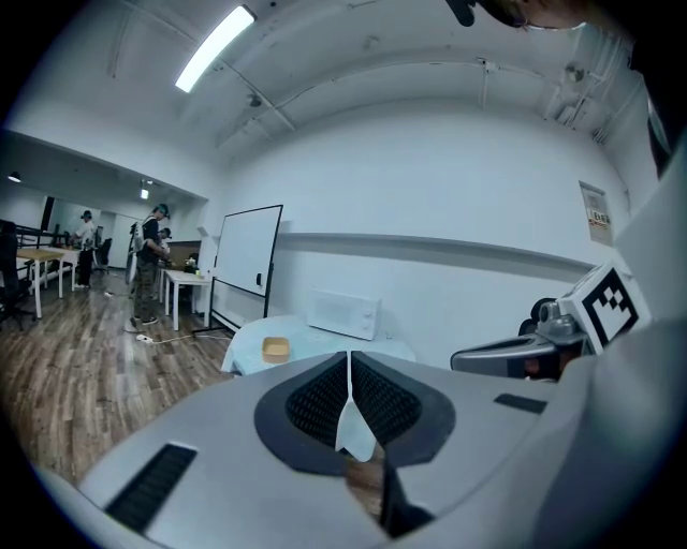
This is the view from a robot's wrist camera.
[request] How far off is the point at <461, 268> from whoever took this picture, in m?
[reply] 1.040
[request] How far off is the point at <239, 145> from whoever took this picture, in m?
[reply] 2.070
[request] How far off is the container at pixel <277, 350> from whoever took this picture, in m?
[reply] 0.654
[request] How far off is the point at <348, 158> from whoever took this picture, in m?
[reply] 1.362
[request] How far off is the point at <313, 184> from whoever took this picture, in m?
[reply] 1.487
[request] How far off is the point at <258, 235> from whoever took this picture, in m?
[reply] 1.519
